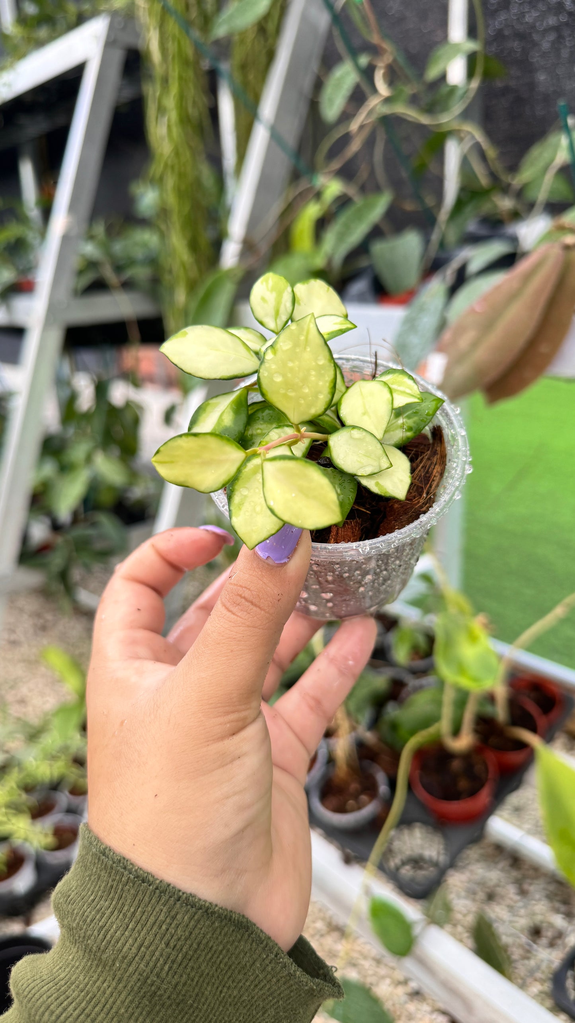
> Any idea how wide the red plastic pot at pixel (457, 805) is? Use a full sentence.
The real width of the red plastic pot at pixel (457, 805) is roughly 3.1 inches.
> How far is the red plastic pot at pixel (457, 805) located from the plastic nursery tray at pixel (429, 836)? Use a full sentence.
distance from the red plastic pot at pixel (457, 805) to the plastic nursery tray at pixel (429, 836) is roughly 2.7 inches
